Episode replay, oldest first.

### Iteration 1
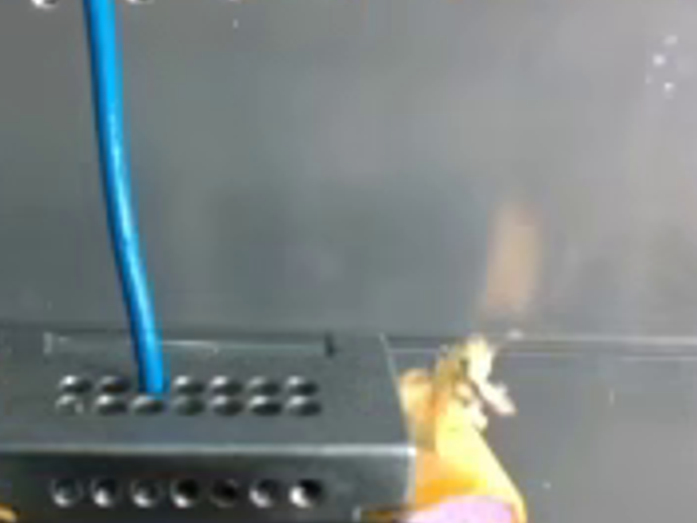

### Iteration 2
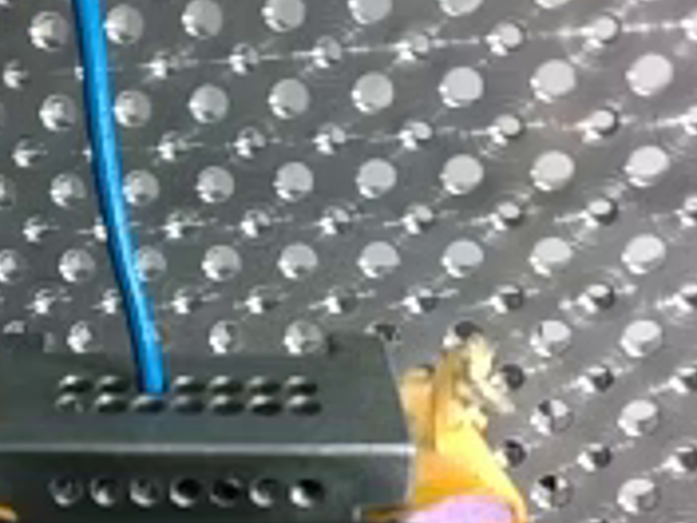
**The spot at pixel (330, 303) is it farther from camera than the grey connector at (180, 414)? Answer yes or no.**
yes

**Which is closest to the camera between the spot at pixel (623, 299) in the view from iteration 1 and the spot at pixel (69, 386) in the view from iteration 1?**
spot at pixel (69, 386) in the view from iteration 1

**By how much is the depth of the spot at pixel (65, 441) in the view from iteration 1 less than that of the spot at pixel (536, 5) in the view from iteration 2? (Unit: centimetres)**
16.3

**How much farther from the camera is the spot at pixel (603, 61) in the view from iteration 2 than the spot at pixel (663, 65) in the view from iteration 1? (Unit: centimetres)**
4.9

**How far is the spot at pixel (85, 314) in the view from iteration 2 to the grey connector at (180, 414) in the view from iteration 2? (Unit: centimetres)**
19.8

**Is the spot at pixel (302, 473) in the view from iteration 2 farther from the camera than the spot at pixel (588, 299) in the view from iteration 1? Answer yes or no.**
no

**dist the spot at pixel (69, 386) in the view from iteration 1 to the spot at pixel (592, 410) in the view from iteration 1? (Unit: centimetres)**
14.1

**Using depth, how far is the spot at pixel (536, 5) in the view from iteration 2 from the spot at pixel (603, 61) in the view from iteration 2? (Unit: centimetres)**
1.9

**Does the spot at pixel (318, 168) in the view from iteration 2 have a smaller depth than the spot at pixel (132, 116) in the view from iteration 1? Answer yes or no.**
no

